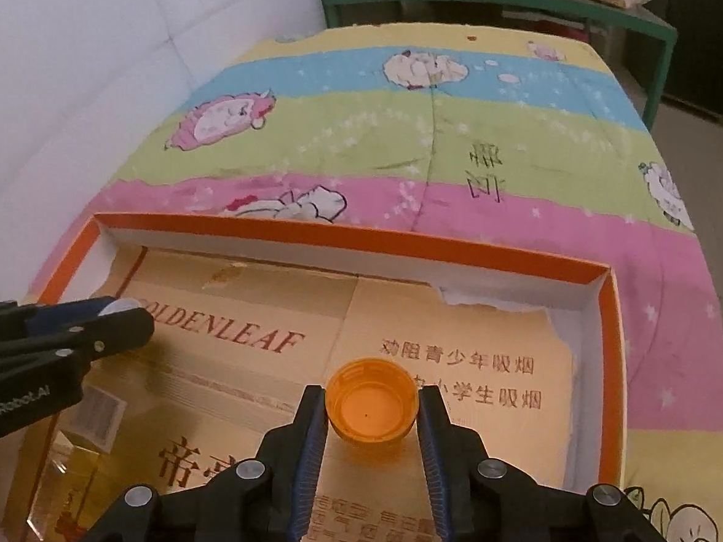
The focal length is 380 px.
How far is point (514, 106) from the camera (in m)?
0.27
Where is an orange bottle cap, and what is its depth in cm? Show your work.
Location: (371, 405)
Edge pixels: (371, 357), (371, 445)
Span in the image = 445 - 357 = 88 px
True span ≈ 2.9 cm
Depth = focal length * true span / span in the image = 380 * 2.9 / 88 = 12.5 cm
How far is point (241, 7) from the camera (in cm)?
43.2
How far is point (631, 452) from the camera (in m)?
0.12
